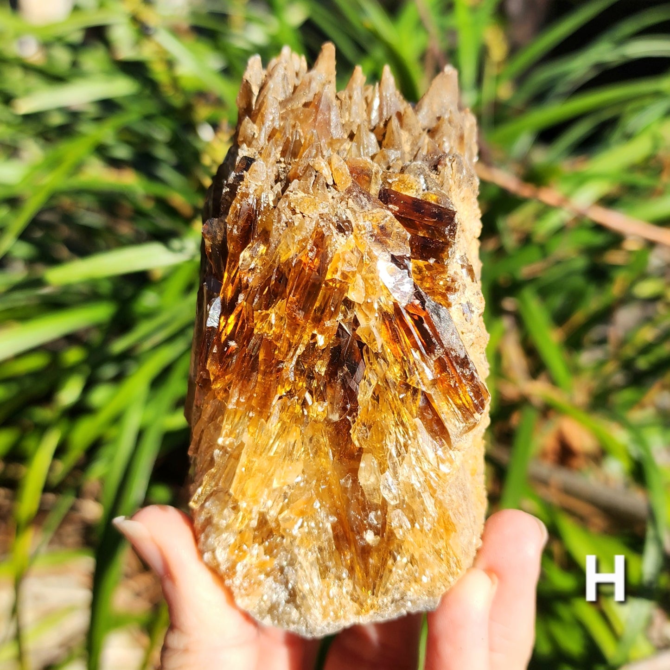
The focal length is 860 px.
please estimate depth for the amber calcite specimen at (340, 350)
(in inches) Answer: 7.2
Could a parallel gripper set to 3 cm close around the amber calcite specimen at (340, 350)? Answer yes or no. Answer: no
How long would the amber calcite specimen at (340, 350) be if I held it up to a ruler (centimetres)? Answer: 12.5
